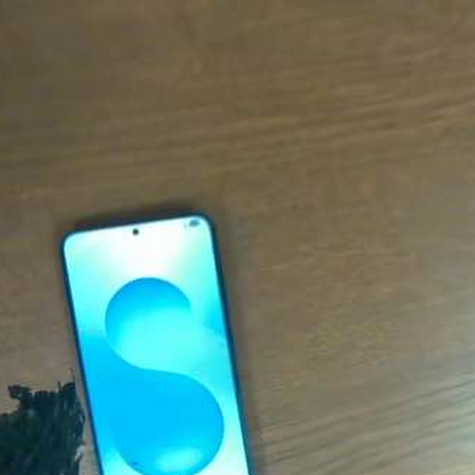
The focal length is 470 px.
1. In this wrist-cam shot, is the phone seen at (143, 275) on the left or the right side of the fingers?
That's left.
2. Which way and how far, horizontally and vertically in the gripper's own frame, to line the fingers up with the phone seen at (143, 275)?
Move the gripper 8.0 cm left and 3.6 cm down.
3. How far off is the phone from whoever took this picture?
Around 23.2 cm.
